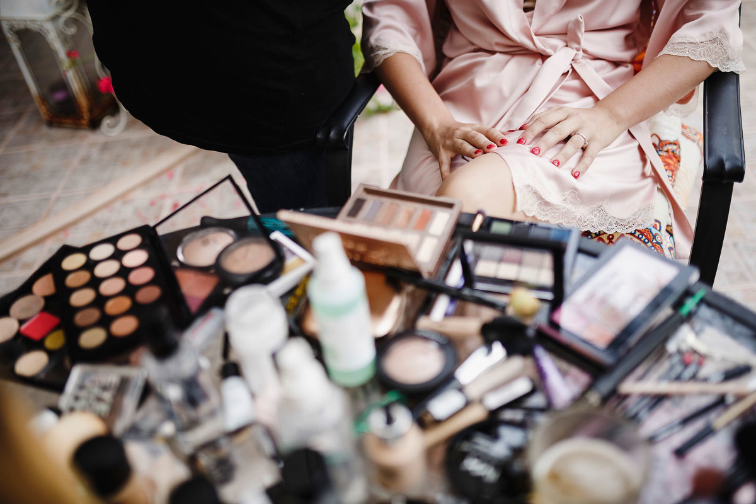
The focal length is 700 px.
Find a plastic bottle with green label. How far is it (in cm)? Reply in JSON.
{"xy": [341, 314], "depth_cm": 62.5}
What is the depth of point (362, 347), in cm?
66.3
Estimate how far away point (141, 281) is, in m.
0.813
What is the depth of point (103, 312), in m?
0.786
